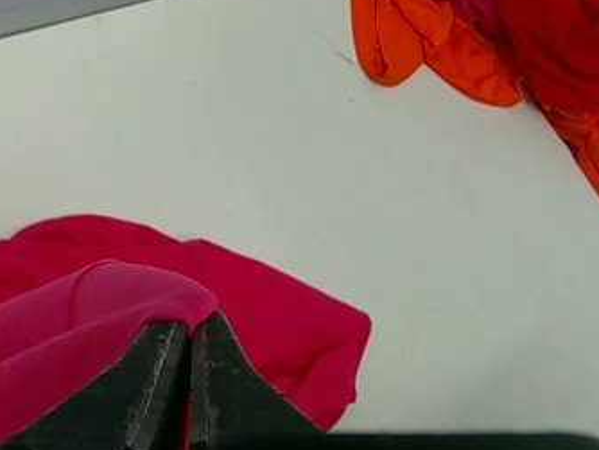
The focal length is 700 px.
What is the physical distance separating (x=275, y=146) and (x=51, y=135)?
210mm

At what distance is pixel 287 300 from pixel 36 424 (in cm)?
50.7

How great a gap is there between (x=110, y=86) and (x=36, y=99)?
0.067 m

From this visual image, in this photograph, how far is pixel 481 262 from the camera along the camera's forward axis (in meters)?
0.744

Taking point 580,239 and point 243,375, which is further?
point 580,239

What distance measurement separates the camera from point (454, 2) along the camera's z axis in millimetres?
838

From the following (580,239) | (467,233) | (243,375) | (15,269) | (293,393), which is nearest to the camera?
(243,375)

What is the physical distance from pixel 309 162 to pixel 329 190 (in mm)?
33

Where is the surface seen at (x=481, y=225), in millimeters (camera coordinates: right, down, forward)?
(190, 0, 767)

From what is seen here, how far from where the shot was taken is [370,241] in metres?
0.677

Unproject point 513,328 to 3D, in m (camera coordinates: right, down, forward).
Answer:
(0.214, 0.105, 0.731)

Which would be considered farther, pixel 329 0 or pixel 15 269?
pixel 329 0

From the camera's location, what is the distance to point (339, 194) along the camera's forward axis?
0.679m

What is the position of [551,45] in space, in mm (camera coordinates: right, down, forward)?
(283, -203, 833)

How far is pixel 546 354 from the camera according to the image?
2.430 feet

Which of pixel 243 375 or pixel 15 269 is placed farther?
pixel 15 269

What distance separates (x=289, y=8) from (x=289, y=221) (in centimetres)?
24.9

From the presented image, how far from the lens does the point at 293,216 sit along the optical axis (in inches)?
25.23

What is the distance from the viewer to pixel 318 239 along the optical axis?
0.646 m

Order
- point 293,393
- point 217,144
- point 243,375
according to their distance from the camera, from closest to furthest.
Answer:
1. point 243,375
2. point 293,393
3. point 217,144

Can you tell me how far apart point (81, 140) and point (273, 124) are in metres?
0.191

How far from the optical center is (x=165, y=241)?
0.555m

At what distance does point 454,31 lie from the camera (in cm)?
84.2
